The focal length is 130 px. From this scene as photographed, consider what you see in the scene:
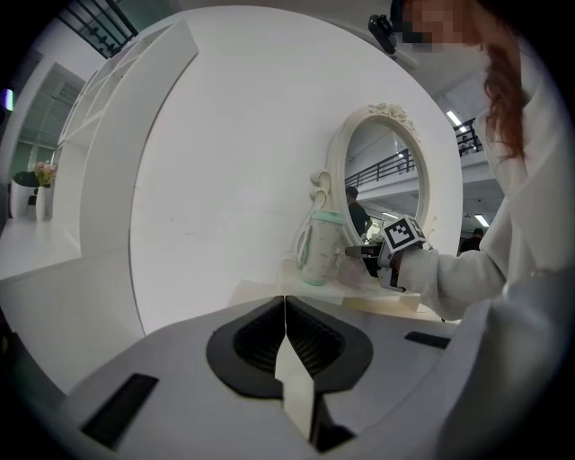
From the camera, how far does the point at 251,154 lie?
0.407 metres

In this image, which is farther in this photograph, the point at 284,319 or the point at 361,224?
the point at 361,224

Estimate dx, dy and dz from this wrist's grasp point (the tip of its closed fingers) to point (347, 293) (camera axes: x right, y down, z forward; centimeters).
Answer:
(15.9, 11.9, 22.1)

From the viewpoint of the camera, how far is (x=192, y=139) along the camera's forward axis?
387 millimetres

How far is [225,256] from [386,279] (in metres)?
0.466

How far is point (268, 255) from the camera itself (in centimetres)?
44.3

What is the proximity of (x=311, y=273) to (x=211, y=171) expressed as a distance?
44.8 cm

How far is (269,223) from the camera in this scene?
43.4cm

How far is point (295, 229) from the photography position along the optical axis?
443 mm

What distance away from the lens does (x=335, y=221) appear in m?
0.309

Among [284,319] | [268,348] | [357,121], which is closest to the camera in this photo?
[268,348]

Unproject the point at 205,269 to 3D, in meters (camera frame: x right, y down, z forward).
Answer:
(-0.284, 0.137, 0.429)

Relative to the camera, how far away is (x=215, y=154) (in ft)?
1.307

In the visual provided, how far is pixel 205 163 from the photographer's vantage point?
1.310ft

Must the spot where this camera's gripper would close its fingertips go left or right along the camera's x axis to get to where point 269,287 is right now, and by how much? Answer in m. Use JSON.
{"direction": "left", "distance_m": 0.064}

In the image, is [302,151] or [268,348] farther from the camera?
[302,151]

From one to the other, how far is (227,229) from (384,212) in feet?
1.895

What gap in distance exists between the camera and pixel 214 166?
40.2 cm

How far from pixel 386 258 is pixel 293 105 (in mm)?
571

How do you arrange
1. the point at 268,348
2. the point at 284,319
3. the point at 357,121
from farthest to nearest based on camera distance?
the point at 357,121, the point at 284,319, the point at 268,348

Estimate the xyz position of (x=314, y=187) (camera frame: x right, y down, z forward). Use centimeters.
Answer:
(9.3, -14.2, 43.1)

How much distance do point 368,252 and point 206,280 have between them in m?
0.527

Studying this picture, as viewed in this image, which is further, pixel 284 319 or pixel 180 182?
pixel 180 182

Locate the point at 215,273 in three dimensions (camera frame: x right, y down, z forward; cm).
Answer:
(-24.8, 15.2, 43.3)

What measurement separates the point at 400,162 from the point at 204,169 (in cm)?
78.1

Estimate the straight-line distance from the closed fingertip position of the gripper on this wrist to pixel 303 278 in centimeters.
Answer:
25.1

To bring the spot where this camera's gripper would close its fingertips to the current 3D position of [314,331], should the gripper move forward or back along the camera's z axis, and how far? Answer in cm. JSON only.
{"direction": "back", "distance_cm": 4.0}
